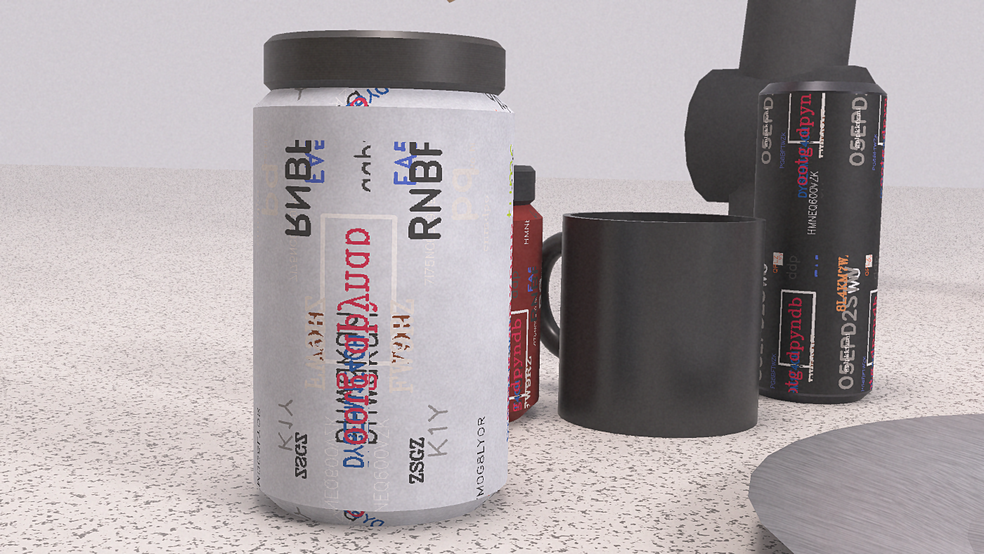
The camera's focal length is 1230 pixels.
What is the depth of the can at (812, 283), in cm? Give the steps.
Real size ~ 13.2 cm
Opposite edges: (807, 403), (823, 82)
Size in pixels = sqrt((823 - 807)**2 + (403 - 82)**2) = 321 px
Distance = focal length * real size / size in pixels = 1230 * 13.2 / 321 = 50.6 cm
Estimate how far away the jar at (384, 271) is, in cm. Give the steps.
Real size ~ 13.3 cm
Opposite edges: (384, 30), (384, 526)
Size in pixels = 526 - 30 = 496 px
Distance = focal length * real size / size in pixels = 1230 * 13.3 / 496 = 33.0 cm
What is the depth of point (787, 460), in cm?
35.8
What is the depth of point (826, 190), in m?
0.502
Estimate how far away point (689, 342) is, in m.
0.445
